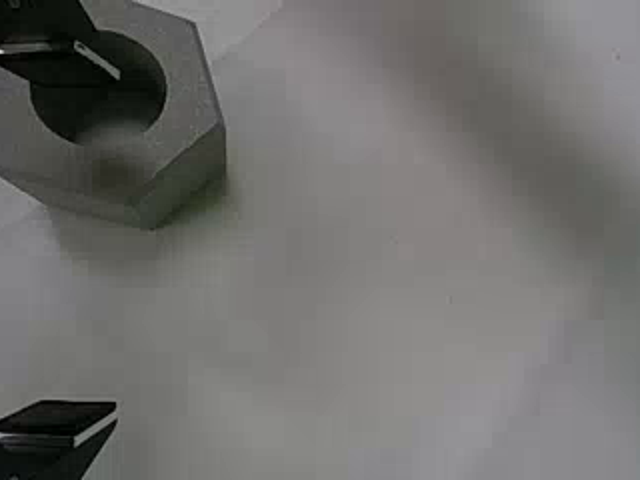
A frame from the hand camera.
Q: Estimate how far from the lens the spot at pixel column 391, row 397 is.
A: 22.6 centimetres
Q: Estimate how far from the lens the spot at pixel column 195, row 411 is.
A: 20.8 centimetres
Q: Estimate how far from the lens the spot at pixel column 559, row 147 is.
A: 27.8 centimetres
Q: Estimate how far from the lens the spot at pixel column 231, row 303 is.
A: 22.2 centimetres
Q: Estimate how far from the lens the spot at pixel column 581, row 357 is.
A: 25.0 centimetres
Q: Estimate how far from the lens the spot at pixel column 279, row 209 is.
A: 23.7 centimetres
